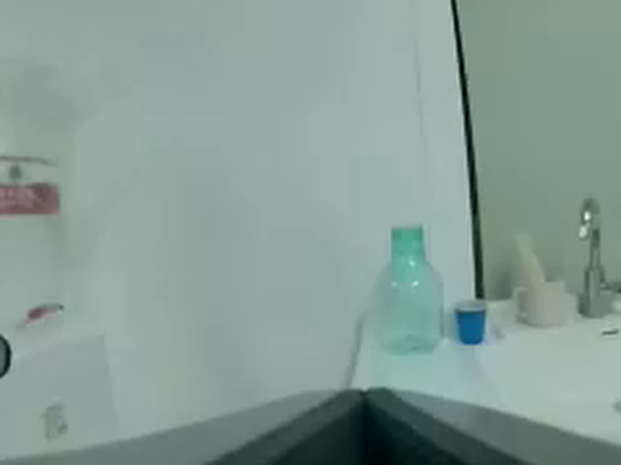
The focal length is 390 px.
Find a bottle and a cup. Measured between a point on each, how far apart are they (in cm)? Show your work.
Bottle: at (410, 288), depth ≈ 70.9 cm
Cup: at (473, 312), depth ≈ 72.5 cm
Gap in the image plane ≈ 13.7 cm
Depth gap = 72.5 - 70.9 = 1.6 cm
Total distance = sqrt(gap in the image plane^2 + depth gap^2) = sqrt(13.7^2 + 1.6^2) = 13.8 cm
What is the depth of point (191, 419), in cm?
89.8
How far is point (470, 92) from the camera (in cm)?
98.6
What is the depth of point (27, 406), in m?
0.507
